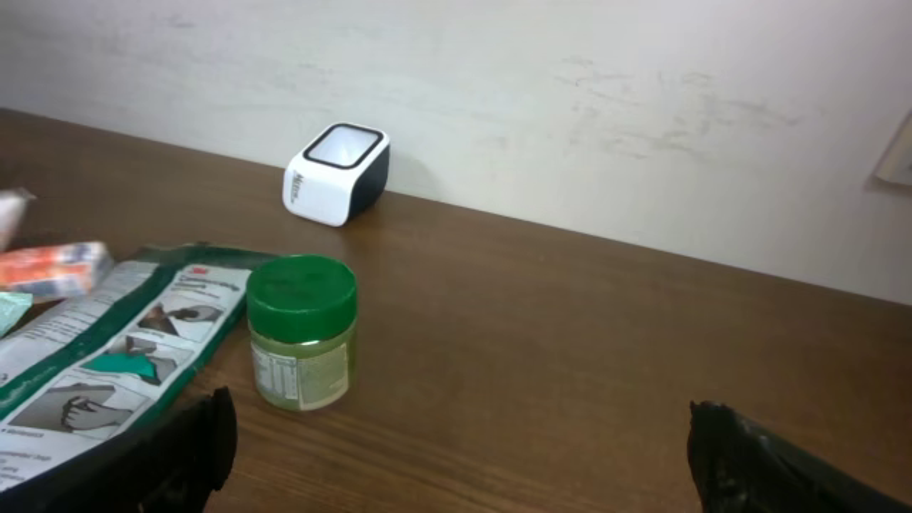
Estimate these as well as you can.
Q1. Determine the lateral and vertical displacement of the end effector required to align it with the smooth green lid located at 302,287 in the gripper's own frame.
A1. Left 91 mm, down 63 mm

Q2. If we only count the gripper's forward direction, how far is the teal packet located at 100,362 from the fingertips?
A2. Approximately 165 mm

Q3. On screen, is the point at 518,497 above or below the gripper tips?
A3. Below

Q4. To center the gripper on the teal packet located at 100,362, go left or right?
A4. Left

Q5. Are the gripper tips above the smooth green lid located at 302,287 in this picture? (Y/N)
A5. N

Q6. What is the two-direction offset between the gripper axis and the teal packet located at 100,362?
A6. Left 226 mm, down 114 mm

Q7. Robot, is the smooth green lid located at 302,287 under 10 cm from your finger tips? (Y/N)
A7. N

